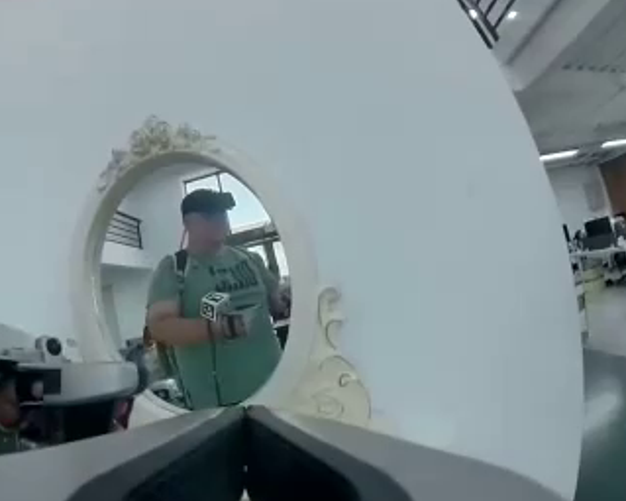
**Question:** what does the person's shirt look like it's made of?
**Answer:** It looks like soft fabric, probably a cotton-type knit.

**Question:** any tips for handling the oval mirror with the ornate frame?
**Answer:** Hold it by the solid part of the frame with light force, and keep off the glass and the raised scrollwork.

**Question:** Pixel (413, 120) — depth? A rough figure will do.
**Answer:** 63 cm

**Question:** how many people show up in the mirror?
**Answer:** Just one person is visible in the mirror.

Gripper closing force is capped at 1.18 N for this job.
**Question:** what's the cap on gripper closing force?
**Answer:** The closing force is capped at 1.18 N.

**Question:** Report the depth value at the white wall panel at (444, 191). A rough figure will do.
**Answer:** 61 cm

**Question:** I need the depth offset of pixel (391, 28) relative to pixel (291, 195), please. A rough figure will do.
**Answer:** 9 cm

